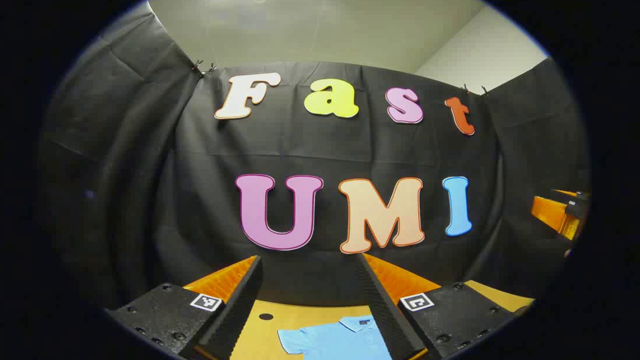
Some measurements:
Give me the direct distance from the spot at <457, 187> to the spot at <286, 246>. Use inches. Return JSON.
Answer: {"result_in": 29}
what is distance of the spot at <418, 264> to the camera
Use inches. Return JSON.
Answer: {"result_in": 22}
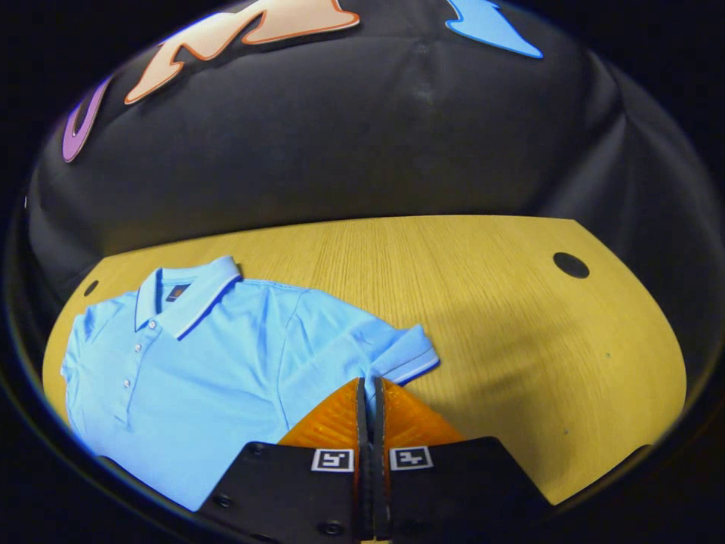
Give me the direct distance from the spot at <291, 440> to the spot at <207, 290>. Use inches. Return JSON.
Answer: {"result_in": 8}
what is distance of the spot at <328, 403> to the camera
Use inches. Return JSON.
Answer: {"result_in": 4}
